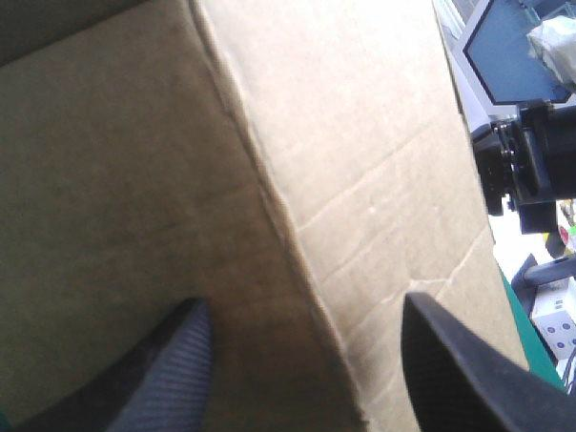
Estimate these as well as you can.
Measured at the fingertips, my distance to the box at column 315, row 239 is 0.024 metres.
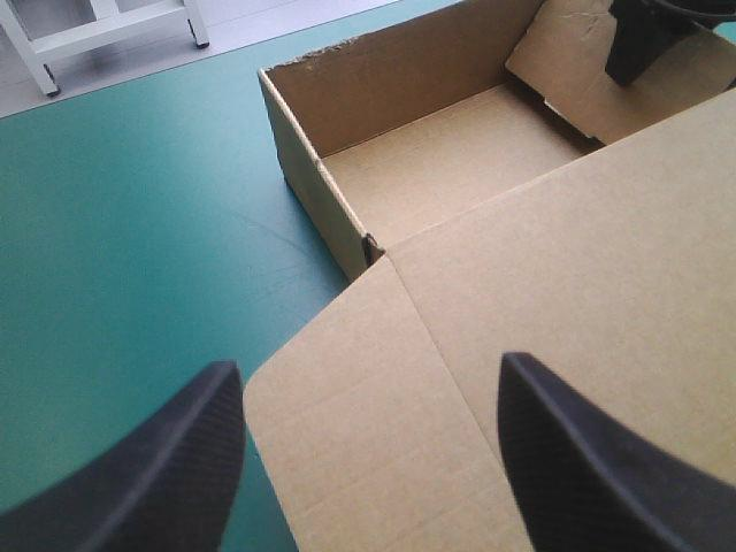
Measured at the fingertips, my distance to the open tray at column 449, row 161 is 0.365 metres.
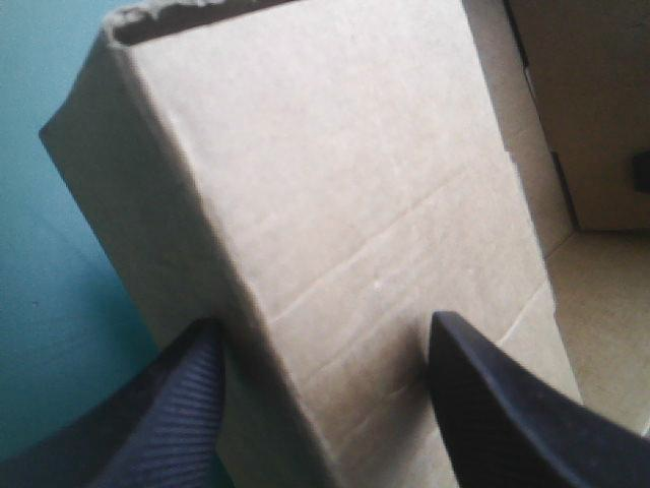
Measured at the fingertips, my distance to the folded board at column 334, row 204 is 0.035 metres.
